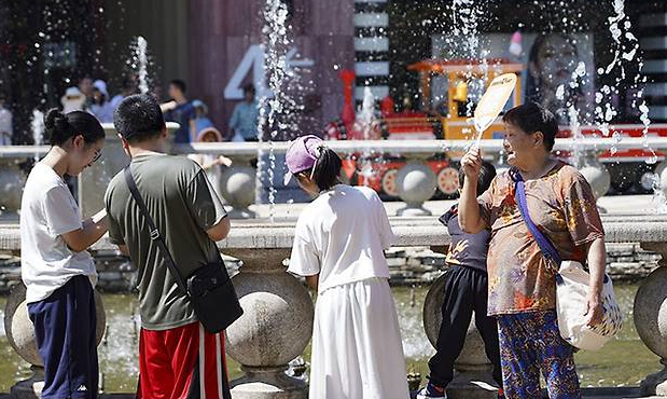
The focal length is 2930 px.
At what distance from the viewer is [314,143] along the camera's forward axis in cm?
1055

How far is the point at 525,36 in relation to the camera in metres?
43.2

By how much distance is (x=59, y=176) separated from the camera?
10585 millimetres

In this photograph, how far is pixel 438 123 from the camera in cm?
3869

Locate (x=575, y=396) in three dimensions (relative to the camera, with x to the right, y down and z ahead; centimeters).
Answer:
(85, 69, 1027)

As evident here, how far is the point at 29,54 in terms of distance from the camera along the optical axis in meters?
46.2

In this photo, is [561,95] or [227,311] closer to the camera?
[227,311]

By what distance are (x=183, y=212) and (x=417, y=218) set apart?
3386 mm

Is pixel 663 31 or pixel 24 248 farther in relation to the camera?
pixel 663 31

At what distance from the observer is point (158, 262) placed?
10.1 meters

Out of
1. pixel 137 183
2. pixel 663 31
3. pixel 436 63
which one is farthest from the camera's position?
pixel 663 31

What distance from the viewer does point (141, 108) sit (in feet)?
33.2

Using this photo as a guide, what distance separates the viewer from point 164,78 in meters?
45.4

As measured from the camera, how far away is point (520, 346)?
1035cm

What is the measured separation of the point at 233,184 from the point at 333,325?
1335 cm

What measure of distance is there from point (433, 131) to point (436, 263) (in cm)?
1348

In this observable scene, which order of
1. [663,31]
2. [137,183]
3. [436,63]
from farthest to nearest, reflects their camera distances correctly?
[663,31] > [436,63] > [137,183]

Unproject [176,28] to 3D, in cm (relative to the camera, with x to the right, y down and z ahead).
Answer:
(-244, -264, 4535)

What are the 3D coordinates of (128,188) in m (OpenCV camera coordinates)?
(-0.71, -0.04, 10.11)

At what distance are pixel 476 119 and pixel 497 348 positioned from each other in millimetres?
1276

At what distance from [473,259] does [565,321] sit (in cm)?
139

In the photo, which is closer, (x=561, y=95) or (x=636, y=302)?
(x=636, y=302)

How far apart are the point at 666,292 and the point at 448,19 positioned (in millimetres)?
32246
